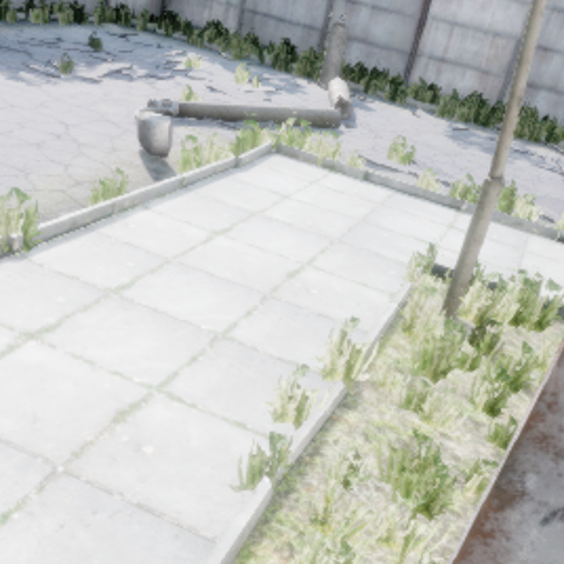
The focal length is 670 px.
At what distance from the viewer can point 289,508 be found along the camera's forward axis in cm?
360

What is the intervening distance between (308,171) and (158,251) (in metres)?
4.45

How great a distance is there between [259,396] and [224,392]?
0.25 m

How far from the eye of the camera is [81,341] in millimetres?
4740

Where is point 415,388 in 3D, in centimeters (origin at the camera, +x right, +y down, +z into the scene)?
(102, 85, 518)

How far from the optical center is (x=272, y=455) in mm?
3645

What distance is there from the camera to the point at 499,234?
9642mm

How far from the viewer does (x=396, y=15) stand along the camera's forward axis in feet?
72.7

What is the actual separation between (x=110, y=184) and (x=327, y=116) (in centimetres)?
713

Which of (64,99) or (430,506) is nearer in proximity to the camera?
(430,506)

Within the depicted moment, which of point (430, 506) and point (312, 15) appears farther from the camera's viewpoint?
point (312, 15)

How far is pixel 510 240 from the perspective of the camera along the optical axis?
373 inches

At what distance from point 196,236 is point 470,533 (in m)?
6.14

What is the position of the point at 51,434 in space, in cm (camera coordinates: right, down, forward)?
(-133, 89, 374)

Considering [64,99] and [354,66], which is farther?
[354,66]

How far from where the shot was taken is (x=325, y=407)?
4380 mm

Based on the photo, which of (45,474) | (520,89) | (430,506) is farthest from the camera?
(520,89)

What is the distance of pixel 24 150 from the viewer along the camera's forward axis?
8.49 metres

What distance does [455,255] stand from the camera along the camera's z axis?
838 cm

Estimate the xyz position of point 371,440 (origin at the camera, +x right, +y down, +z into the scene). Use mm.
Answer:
(591, 1077, 4387)

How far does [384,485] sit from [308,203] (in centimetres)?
553

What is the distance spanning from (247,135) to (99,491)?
7.98 meters

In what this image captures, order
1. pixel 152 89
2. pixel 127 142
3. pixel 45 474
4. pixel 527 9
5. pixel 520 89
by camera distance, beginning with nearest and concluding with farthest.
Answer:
pixel 45 474
pixel 520 89
pixel 127 142
pixel 152 89
pixel 527 9
